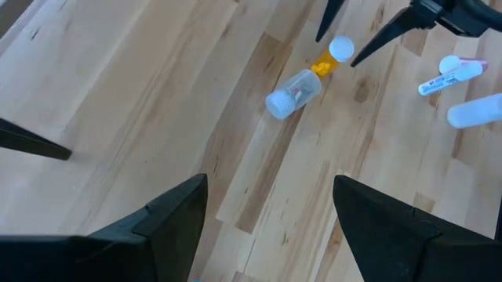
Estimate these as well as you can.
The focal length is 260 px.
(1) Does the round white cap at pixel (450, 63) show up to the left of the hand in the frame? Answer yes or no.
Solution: no
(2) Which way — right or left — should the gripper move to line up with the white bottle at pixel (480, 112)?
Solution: right
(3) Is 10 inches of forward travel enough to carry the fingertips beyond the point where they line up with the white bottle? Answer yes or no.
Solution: yes
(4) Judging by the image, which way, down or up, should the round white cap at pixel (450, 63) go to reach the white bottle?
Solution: down
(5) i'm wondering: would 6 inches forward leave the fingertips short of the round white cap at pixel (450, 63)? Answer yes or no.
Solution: yes
